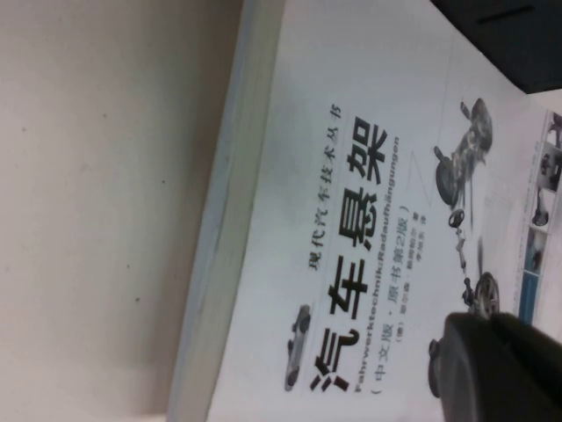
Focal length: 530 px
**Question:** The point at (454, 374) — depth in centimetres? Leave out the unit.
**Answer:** 10.4

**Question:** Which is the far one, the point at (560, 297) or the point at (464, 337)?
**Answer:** point at (560, 297)

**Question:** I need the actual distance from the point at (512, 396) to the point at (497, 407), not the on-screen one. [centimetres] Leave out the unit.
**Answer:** 0.4

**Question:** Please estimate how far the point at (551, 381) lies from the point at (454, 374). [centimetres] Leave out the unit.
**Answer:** 2.0

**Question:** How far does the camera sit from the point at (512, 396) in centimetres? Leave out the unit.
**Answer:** 7.9

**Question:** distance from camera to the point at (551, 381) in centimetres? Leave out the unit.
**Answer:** 8.7

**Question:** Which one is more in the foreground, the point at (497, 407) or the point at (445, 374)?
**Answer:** point at (497, 407)

